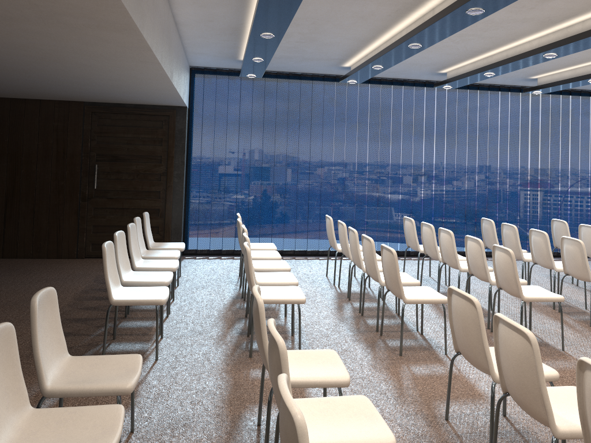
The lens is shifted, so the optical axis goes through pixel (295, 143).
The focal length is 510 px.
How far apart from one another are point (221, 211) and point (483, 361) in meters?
6.05

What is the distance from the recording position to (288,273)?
524cm

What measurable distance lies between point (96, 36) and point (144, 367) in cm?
252

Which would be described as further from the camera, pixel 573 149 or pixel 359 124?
pixel 573 149

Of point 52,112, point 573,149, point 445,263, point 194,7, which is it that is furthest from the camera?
point 573,149

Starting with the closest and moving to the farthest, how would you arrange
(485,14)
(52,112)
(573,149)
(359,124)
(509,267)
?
(485,14) → (509,267) → (52,112) → (359,124) → (573,149)

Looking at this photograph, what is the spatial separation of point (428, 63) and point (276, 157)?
2.91 m

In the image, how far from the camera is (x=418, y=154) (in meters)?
9.00

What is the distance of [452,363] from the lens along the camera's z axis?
3.26 m

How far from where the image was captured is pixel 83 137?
26.0 ft

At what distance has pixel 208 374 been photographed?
3838mm

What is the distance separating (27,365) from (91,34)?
2.57 m

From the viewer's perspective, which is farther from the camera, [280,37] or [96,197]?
[96,197]

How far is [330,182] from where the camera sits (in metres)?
8.76

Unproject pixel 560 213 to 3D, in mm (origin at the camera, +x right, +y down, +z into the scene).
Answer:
(4889, 1289, 9345)

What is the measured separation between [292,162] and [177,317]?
13.0ft

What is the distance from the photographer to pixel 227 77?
855cm

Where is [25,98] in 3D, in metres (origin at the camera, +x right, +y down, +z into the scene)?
(-4.15, -0.69, 7.78)

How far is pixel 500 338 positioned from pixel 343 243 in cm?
379

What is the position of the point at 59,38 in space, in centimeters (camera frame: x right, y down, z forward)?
(-170, -75, 365)

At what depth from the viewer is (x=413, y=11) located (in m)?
5.01

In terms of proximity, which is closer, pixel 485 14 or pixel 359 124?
pixel 485 14

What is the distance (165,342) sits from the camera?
14.6ft
